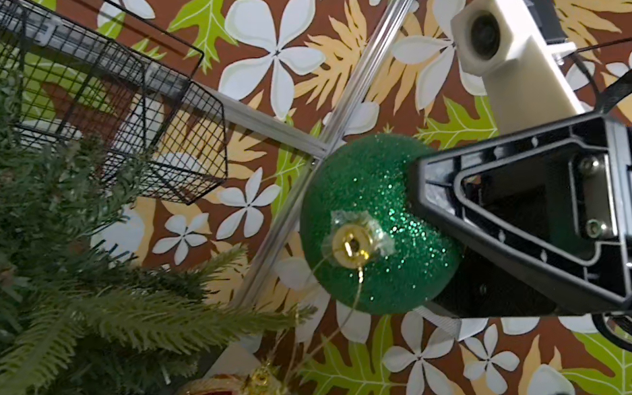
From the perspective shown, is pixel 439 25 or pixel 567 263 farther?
pixel 439 25

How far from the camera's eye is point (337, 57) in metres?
0.895

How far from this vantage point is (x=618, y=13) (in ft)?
2.194

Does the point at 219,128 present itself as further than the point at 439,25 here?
No

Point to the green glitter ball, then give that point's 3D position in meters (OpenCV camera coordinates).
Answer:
(363, 207), at (0.014, 0.003, 0.131)

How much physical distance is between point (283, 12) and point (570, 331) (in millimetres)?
674

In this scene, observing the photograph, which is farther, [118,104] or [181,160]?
[181,160]

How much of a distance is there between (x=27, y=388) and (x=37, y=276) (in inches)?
3.43

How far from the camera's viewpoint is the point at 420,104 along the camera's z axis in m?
0.881

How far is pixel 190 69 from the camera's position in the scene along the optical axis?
702 millimetres

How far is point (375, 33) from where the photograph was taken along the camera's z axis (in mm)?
937

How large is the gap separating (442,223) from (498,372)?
711mm

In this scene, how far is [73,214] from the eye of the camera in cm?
23.0

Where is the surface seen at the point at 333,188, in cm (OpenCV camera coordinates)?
(0.6, -0.3, 13.8)

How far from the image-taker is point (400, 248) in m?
0.129

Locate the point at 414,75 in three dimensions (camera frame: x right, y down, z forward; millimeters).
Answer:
(203, -236, 902)

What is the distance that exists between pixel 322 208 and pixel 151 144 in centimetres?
59.9

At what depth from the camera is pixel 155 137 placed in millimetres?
693
